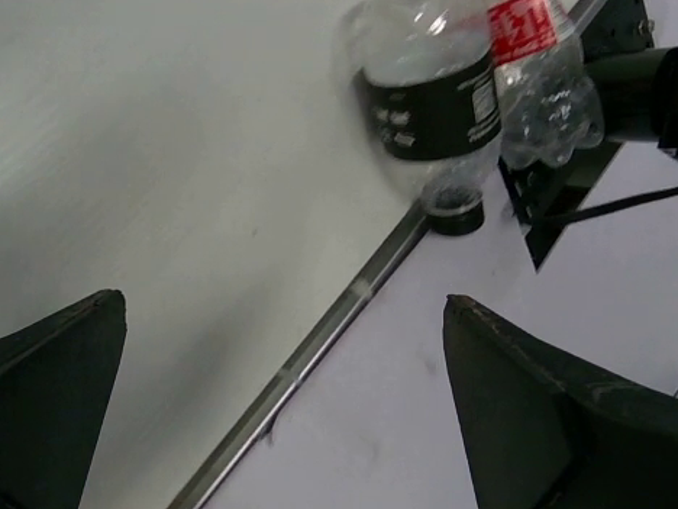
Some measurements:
Q1. Which of the two, the surface at (x=439, y=219) or the black-labelled @ (x=429, y=97), is further from the camera?
A. the black-labelled @ (x=429, y=97)
B. the surface at (x=439, y=219)
A1. B. the surface at (x=439, y=219)

Q2. What distance separates the surface at (x=548, y=496) from the camera?
A. 40 millimetres
B. 88 millimetres
C. 19 millimetres
D. 190 millimetres
A2. B. 88 millimetres

Q3. Does the camera see the surface at (x=160, y=210) from a shorter distance than the metal strip @ (x=284, y=387)?
A. Yes
B. No
A3. A. Yes

Q4. Depth of the surface at (x=600, y=150) from the viewer?
A. 474 millimetres
B. 276 millimetres
A4. A. 474 millimetres

Q5. Depth of the surface at (x=209, y=57) from the viewer?
A. 244 millimetres
B. 528 millimetres
A5. A. 244 millimetres

Q6. What distance separates the black-labelled @ (x=429, y=97) from the metal strip @ (x=284, y=387)?
A. 45 millimetres
B. 87 millimetres
C. 166 millimetres
D. 24 millimetres
A6. C. 166 millimetres

